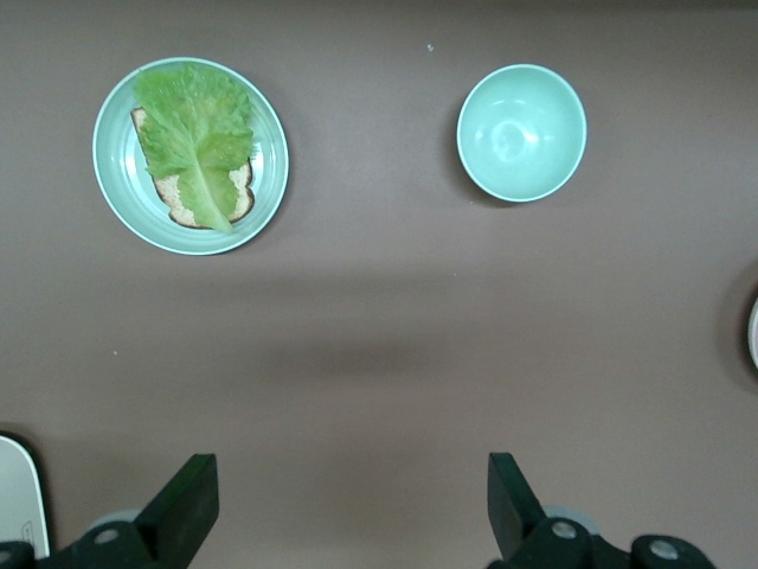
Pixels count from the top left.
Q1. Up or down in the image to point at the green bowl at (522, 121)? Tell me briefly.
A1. Up, as the camera sees it.

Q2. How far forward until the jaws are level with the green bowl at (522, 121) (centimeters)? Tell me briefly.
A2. Approx. 35 cm.

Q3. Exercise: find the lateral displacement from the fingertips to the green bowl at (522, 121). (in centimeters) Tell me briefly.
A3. Something like 16 cm right.

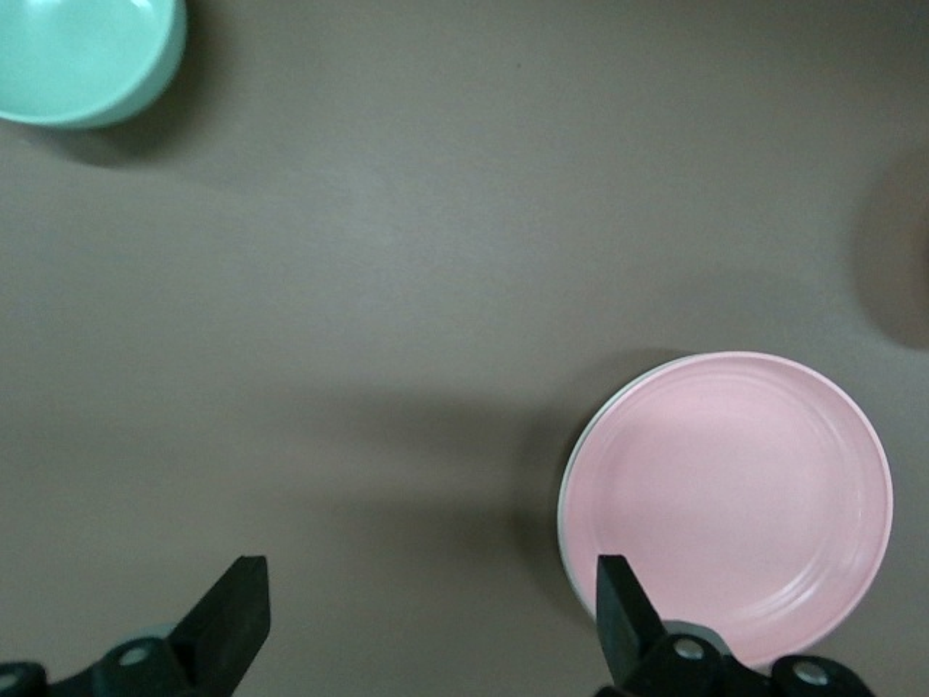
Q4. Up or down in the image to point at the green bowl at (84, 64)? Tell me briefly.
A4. Up, as the camera sees it.

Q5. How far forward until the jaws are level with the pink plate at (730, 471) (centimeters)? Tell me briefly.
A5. Approx. 19 cm.

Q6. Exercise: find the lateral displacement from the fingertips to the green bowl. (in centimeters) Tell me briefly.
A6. Something like 21 cm left.

